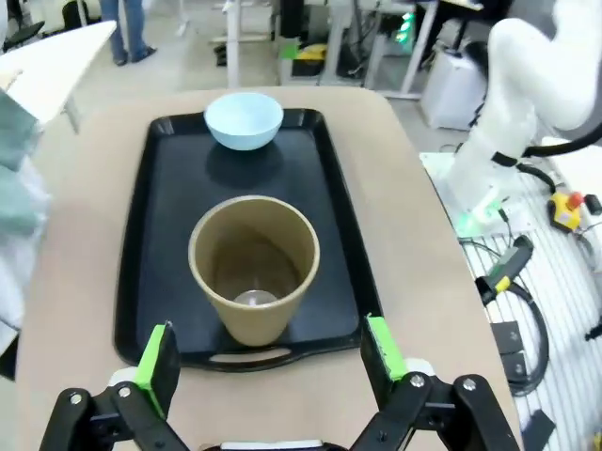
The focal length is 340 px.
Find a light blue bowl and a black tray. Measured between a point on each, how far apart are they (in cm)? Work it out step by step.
Light blue bowl: pixel (243, 121), depth ≈ 51.6 cm
Black tray: pixel (186, 173), depth ≈ 47.7 cm
Gap across the image ≈ 11.7 cm
Depth gap = 51.6 - 47.7 = 3.9 cm
Total distance = √(gap across the image² + depth gap²) = √(11.7² + 3.9²) = 12.3 cm
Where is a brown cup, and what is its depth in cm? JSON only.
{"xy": [254, 246], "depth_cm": 30.1}
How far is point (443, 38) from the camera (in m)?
2.570
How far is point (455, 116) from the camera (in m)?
1.984
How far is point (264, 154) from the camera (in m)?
0.510
